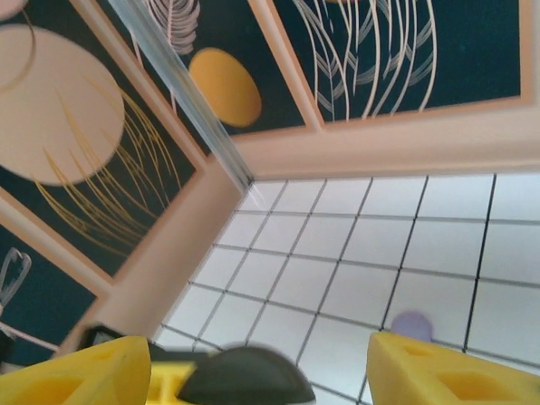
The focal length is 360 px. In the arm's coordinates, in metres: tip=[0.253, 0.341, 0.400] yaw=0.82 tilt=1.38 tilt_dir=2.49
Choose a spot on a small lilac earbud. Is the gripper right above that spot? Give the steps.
Small lilac earbud: at (410, 324)
Spot straight below the gripper: (293, 389)
Error right in the picture ≈ 0.032 m
Error up in the picture ≈ 0.218 m
Picture right, in the arm's axes = (cos(yaw), sin(yaw)) = (cos(0.82), sin(0.82)) = (0.682, 0.731)
Picture up, in the arm's axes = (-sin(yaw), cos(yaw)) = (-0.731, 0.682)
Move = error right × picture right + error up × picture up = 0.032 × (0.682, 0.731) + 0.218 × (-0.731, 0.682) = (-0.138, 0.172) m
Goal = tip + move = (0.253, 0.341) + (-0.138, 0.172) = (0.115, 0.513) m
Distance to move = √((-0.138)² + 0.172²) = 0.221 m
Lined up (within 0.02 m)? 0.221 ≥ 0.02, so no
